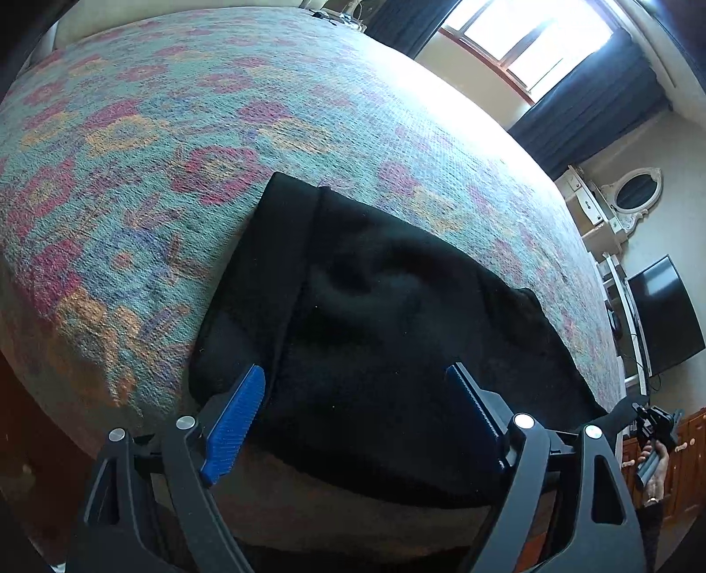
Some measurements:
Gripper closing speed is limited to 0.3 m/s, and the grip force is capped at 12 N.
[request] What's the distance from my viewpoint to the surface at 126,342? A rough figure will do.
[reply] 11 centimeters.
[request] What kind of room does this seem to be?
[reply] A bedroom
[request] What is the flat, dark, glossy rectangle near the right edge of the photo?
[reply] It looks like a television screen.
[request] I need to know which of the surface at 550,270 and the floral teal-and-pink woven bedspread at 185,132 is farther from the camera.
[reply] The surface at 550,270.
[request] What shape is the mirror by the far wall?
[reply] Oval or rounded
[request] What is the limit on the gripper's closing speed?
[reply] 0.3 m/s
